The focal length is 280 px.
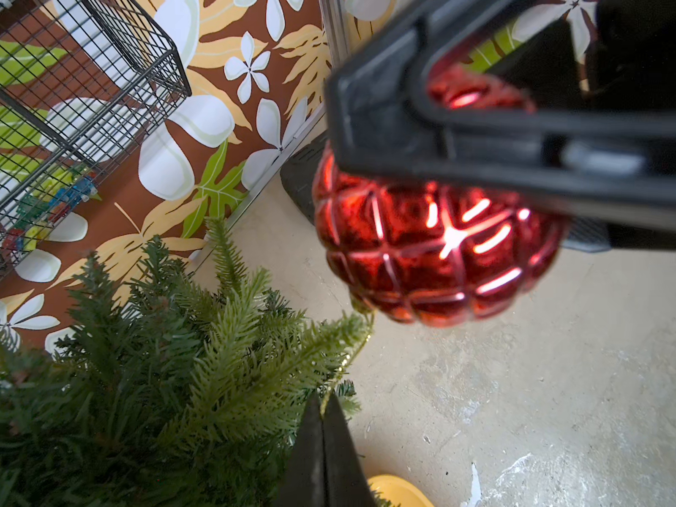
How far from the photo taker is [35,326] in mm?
388

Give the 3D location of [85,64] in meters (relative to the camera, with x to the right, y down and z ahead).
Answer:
(-0.292, -0.206, 0.309)

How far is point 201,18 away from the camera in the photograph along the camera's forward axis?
1.266ft

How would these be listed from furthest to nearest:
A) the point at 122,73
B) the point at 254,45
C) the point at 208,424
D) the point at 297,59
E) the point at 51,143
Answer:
1. the point at 297,59
2. the point at 254,45
3. the point at 122,73
4. the point at 51,143
5. the point at 208,424

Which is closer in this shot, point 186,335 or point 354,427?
point 186,335

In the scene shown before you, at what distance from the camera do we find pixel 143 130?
37.9cm

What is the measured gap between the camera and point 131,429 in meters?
0.138

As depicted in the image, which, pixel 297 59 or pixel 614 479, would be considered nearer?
pixel 614 479

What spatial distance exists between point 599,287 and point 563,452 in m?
0.196

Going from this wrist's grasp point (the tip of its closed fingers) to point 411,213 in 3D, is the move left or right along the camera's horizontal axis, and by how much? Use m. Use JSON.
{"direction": "right", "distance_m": 0.018}

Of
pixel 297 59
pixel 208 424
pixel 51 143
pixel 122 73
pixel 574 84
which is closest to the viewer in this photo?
pixel 574 84

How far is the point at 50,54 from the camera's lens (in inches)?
11.11

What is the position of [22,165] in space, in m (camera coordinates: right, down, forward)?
(-0.362, -0.095, 0.303)

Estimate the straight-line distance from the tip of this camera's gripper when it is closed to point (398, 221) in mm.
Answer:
72

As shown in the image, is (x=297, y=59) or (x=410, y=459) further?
(x=297, y=59)

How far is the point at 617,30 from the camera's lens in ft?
0.270

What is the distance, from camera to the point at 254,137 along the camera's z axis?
55.3 cm

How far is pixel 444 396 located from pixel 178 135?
0.522 metres

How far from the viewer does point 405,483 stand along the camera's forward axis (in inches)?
11.57

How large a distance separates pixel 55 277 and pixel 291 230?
0.353 meters

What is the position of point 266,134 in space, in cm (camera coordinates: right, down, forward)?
(-14.8, -22.9, 57.4)

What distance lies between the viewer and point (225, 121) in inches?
19.20

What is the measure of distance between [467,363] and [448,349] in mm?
26

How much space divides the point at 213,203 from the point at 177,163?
10.6 centimetres

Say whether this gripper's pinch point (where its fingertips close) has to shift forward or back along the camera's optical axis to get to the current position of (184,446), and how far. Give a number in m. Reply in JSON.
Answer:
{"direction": "forward", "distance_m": 0.049}

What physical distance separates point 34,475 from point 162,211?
437 mm

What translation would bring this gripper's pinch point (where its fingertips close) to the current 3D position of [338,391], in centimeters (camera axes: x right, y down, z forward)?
(0.6, 4.7, 11.7)
